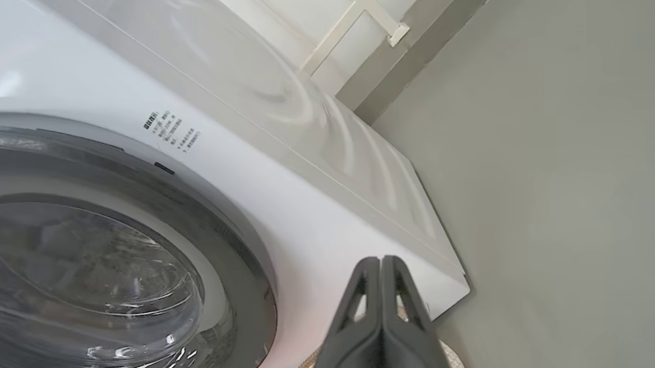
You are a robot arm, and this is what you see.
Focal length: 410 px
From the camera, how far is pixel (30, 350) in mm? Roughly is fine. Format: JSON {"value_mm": 598}
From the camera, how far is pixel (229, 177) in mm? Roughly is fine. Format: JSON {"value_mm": 470}
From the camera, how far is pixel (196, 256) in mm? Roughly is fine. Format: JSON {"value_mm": 481}
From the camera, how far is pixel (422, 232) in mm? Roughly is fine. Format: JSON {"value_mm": 647}
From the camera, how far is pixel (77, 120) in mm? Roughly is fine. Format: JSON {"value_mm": 431}
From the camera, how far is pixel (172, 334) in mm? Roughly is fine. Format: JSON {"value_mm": 614}
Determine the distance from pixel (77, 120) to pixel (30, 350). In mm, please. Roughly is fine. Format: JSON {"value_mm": 395}
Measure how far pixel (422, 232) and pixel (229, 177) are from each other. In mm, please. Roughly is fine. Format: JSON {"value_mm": 328}
